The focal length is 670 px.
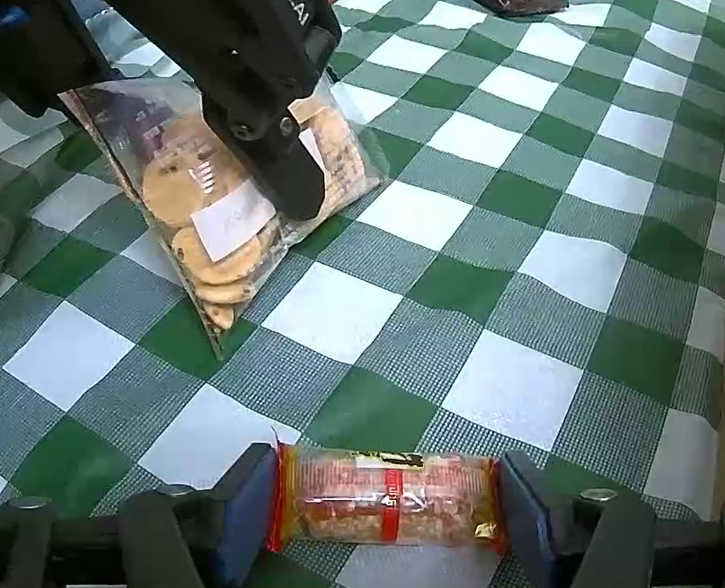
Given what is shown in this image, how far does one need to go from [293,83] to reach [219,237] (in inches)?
2.40

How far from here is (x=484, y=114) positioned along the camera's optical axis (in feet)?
0.971

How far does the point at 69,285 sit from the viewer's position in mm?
214

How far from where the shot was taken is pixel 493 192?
25.4cm

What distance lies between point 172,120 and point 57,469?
0.342 ft

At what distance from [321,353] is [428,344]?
0.032 m

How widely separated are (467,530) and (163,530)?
0.078m

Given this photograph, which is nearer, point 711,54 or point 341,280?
point 341,280

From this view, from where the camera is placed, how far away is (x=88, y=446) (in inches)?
6.72

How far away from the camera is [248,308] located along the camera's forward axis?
0.209m

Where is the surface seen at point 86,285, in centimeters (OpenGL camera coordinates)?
(-9.3, 0.3, -21.3)

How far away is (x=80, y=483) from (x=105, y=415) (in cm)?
2.3

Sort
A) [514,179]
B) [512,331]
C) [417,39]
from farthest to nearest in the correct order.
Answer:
[417,39]
[514,179]
[512,331]

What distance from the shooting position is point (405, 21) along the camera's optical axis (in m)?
0.368

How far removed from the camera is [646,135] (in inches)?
11.45

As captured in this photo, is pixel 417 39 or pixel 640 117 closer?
pixel 640 117

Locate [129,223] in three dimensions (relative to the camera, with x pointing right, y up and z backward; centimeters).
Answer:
(-8.6, 2.6, -23.8)

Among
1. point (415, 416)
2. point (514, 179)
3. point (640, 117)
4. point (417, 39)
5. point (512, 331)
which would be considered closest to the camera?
point (415, 416)

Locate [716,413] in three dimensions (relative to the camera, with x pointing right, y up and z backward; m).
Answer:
(0.106, -0.036, -0.180)

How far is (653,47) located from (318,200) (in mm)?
273

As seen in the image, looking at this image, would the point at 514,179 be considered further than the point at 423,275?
Yes

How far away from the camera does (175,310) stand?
0.207 meters

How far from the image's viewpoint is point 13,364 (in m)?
0.189
